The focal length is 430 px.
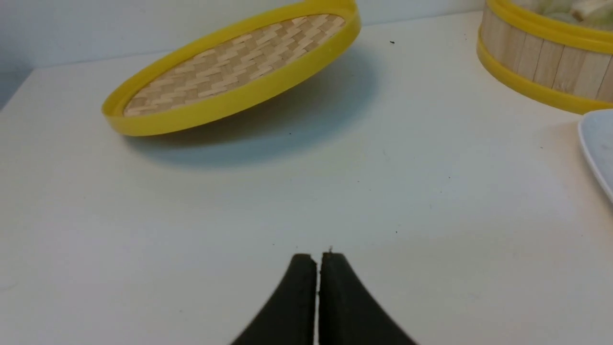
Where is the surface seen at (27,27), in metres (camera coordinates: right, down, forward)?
(-0.341, -0.183, 0.525)

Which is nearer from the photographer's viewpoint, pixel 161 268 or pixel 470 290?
pixel 470 290

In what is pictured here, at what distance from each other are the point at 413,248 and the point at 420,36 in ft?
1.078

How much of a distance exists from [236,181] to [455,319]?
7.76 inches

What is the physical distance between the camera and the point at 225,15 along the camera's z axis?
0.541 meters

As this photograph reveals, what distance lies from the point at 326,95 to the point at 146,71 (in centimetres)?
20.6

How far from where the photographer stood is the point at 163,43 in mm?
558

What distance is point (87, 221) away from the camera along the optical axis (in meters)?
0.341

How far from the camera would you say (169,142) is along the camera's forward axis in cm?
41.1

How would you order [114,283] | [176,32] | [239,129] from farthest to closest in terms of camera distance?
[176,32]
[239,129]
[114,283]

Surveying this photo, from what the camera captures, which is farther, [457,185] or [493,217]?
[457,185]

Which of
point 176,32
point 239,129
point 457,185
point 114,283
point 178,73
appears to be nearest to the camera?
point 114,283

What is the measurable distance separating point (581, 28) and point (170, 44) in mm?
453

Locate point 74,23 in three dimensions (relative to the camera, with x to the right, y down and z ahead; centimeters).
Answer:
(-28.5, -18.8, 52.9)

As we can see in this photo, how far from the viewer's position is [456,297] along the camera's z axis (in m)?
0.263

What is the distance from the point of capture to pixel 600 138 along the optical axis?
342 mm

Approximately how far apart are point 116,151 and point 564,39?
1.332ft

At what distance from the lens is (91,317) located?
0.905ft

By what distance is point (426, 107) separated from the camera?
0.415 m

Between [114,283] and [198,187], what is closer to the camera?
[114,283]

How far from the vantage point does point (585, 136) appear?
1.096 feet

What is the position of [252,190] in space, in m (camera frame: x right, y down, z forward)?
(-0.045, 0.010, 0.350)

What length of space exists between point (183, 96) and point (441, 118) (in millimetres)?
256
